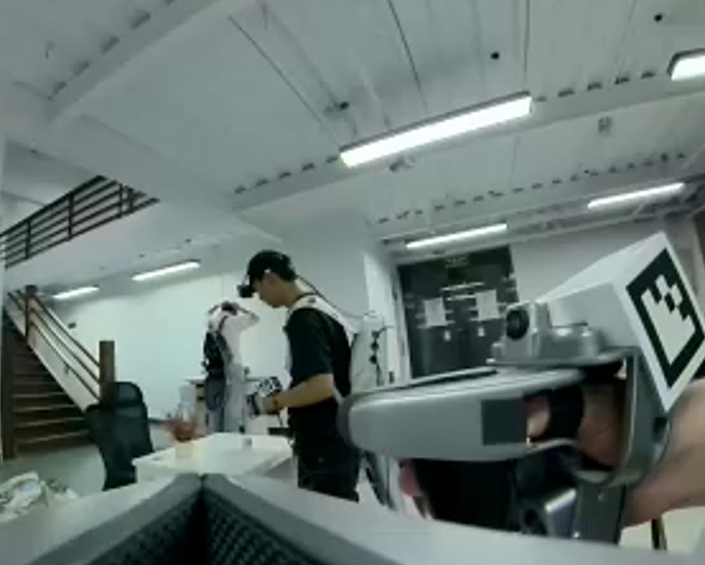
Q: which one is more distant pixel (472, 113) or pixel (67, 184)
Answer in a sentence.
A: Of pixel (472, 113) and pixel (67, 184), the one farther from the camera is pixel (67, 184).
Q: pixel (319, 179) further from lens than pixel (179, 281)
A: No
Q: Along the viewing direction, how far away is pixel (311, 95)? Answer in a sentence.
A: The camera is separated from pixel (311, 95) by 2.4 meters.
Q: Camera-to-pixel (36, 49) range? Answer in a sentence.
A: From the viewpoint of this photo, pixel (36, 49) is 1.3 meters away.
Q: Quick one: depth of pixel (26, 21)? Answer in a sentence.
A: The camera is separated from pixel (26, 21) by 1.2 meters.
